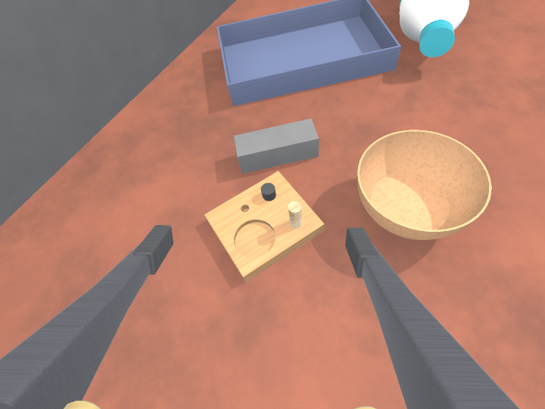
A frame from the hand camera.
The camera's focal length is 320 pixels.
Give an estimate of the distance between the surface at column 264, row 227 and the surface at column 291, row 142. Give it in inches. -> 3.0 inches.
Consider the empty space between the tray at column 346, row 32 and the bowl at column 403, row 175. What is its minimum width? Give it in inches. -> 4.6 inches.
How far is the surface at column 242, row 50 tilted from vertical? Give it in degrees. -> 90 degrees.
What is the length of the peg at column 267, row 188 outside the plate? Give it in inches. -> 0.4 inches.
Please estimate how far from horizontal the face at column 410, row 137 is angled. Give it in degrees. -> 84 degrees.
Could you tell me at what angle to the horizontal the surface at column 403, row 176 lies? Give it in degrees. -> 2 degrees.
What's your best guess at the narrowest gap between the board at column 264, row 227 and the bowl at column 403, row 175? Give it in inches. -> 1.2 inches.
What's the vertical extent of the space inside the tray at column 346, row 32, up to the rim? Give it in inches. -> 1.0 inches.
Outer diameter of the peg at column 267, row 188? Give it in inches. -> 0.4 inches.
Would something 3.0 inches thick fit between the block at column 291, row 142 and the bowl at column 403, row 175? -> No.
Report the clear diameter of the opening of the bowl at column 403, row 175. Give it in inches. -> 3.3 inches.
